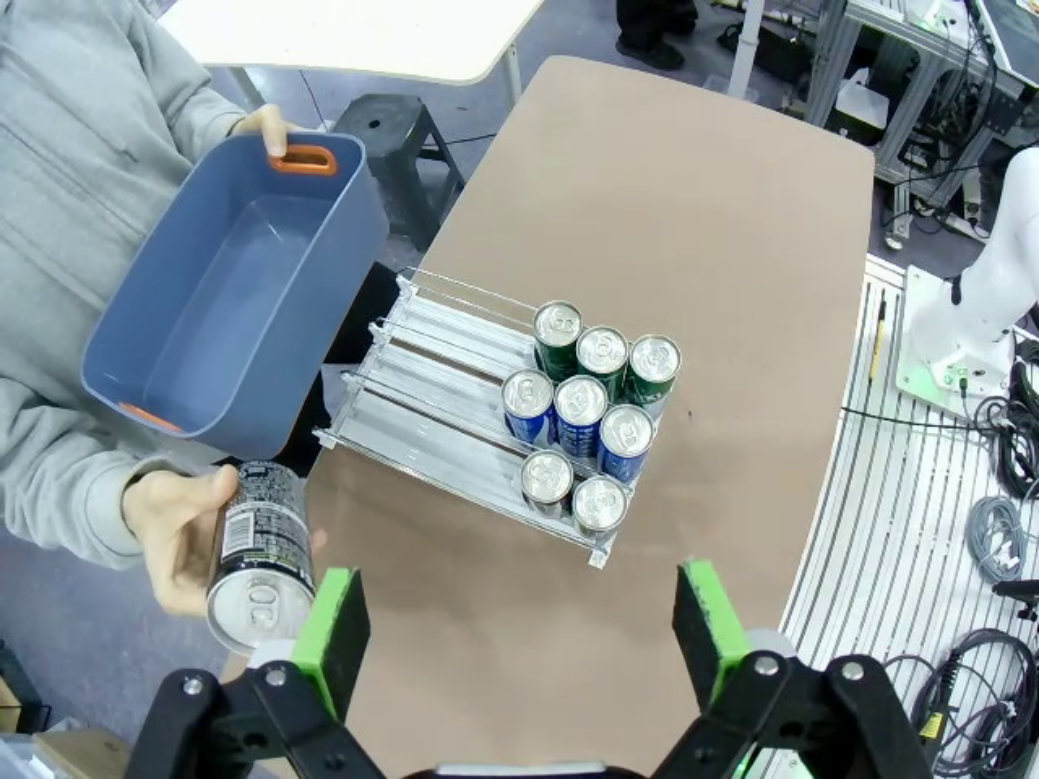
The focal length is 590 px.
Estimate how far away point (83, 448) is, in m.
0.43
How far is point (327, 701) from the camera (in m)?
0.10
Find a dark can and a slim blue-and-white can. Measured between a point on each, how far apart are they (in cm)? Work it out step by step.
Dark can: pixel (601, 344), depth ≈ 57.3 cm
Slim blue-and-white can: pixel (528, 390), depth ≈ 56.7 cm
Gap in the image plane ≈ 8.5 cm
Depth gap = 57.3 - 56.7 = 0.6 cm
Straight-line distance = sqrt(gap in the image plane^2 + depth gap^2) = sqrt(8.5^2 + 0.6^2) = 8.5 cm
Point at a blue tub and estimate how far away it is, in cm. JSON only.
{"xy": [215, 333], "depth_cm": 55.8}
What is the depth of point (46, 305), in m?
0.42
